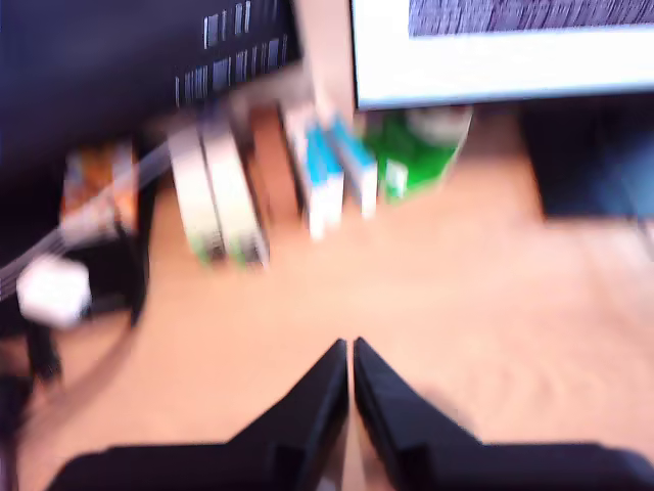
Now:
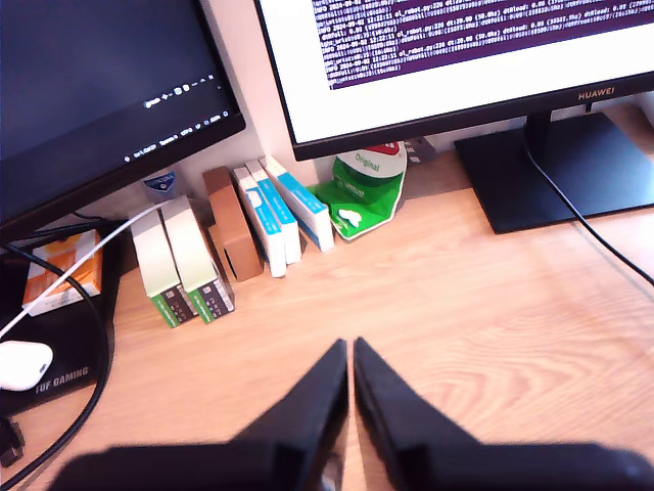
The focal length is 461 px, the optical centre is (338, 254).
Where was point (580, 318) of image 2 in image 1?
[618, 328]
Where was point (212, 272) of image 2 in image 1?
[250, 218]
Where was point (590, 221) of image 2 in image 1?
[648, 222]
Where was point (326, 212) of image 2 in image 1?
[374, 170]
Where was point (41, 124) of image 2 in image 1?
[91, 45]
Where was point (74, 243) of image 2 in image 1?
[109, 156]
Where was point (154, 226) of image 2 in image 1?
[195, 157]
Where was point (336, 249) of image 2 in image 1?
[378, 208]
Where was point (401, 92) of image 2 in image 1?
[485, 58]
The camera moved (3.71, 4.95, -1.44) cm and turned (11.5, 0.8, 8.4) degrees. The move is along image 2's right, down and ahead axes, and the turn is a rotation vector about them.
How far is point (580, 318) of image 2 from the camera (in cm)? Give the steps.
Same point in image 1: (618, 328)
Lens distortion: small
Without the rotation = (618, 328) rotated by (-11.5, -0.8, -8.4) degrees = (637, 382)
Disparity in y = 382 - 318 = 64 px
Pixels from centre = 382 - 254 = 128 px
Depth = (focal length · move down - pixels from centre · move ahead) / disparity = (461 · 4.95 - 128 · (-1.44)) / 64 = (2281.95 - (-184.32)) / 64 = 2466.27 / 64 = 38.5 cm
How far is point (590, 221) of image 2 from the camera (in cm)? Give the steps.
Same point in image 1: (648, 222)
Lens distortion: small
Without the rotation = (648, 222) rotated by (-11.5, -0.8, -8.4) degrees = (637, 270)
Disparity in y = 270 - 221 = 49 px
Pixels from centre = 270 - 254 = 16 px
Depth = (focal length · move down - pixels from centre · move ahead) / disparity = (461 · 4.95 - 16 · (-1.44)) / 49 = (2281.95 - (-23.04)) / 49 = 2304.99 / 49 = 47.0 cm
